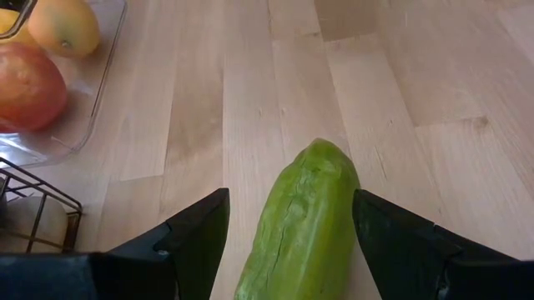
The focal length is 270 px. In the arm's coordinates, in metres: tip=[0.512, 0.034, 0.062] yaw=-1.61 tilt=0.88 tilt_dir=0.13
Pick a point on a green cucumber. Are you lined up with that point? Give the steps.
Green cucumber: pixel (295, 270)
Going straight down, the gripper lands at: (300, 216)
Error right in the image ≈ -0.003 m
Error up in the image ≈ -0.024 m
Image right, in the arm's axes = (cos(yaw), sin(yaw)) = (cos(-1.61), sin(-1.61)) = (-0.039, -0.999)
Image up, in the arm's axes = (-sin(yaw), cos(yaw)) = (0.999, -0.039)
Move = error right × image right + error up × image up = -0.003 × (-0.039, -0.999) + (-0.024) × (0.999, -0.039) = (-0.024, 0.004) m
New position = tip + move = (0.512, 0.034) + (-0.024, 0.004) = (0.488, 0.038) m
Length of the move = √((-0.024)² + 0.004²) = 0.024 m
Lined up (within 0.02 m)? 0.024 ≥ 0.02, so no
